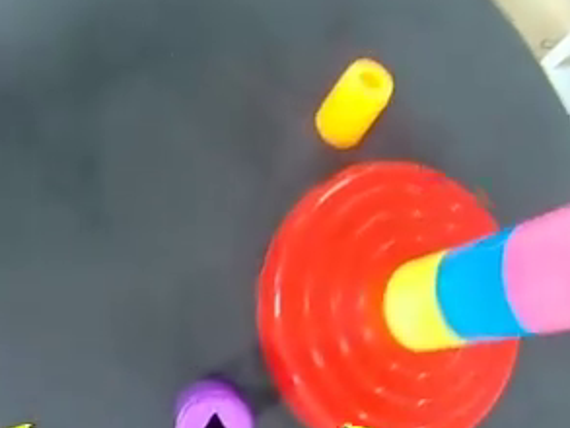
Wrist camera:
the surface at (320,364) distance from viewpoint (millimetres) = 185
depth order the surface at (487,162) vs the purple cylinder near (214,423) - farther = surface at (487,162)
more remote of the surface at (49,14) and the surface at (242,378) = surface at (49,14)
the surface at (318,392) to the surface at (487,162) dist (millimetres) = 207
estimated depth of the surface at (358,148) (millimetres) = 255
distance from camera to the surface at (366,10) (millimetres) = 303
the surface at (318,392) z-depth (millimetres) = 181
estimated 3D distance, the purple cylinder near (214,423) to the surface at (320,364) (millimetres) = 61
